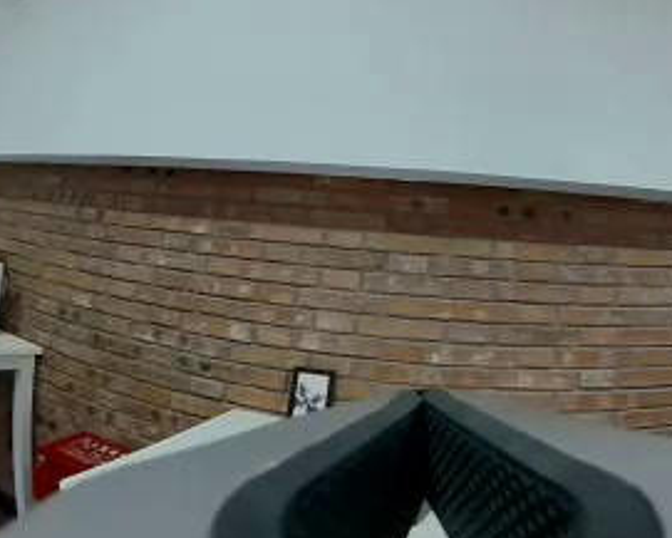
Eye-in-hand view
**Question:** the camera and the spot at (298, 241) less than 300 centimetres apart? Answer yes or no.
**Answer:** Yes.

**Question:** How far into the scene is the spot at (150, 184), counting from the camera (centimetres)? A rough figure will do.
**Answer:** Approximately 123 centimetres.

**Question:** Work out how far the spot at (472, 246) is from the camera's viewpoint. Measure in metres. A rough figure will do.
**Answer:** Approximately 0.98 metres.

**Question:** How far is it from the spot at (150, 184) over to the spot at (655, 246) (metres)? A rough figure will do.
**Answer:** Approximately 1.63 metres.

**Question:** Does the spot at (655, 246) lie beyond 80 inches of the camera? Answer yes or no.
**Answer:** No.

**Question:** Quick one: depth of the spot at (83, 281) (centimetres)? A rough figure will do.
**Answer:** Approximately 125 centimetres.

